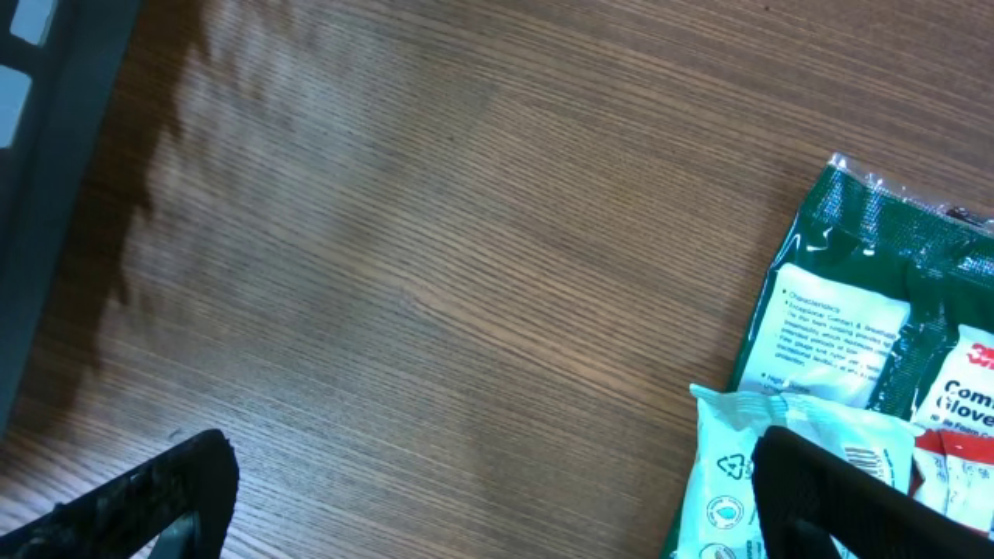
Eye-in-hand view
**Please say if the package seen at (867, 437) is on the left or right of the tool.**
Right

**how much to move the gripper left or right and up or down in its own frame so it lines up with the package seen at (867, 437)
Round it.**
Right by 0.14 metres, then down by 0.06 metres

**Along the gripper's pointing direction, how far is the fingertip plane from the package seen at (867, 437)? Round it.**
0.07 metres

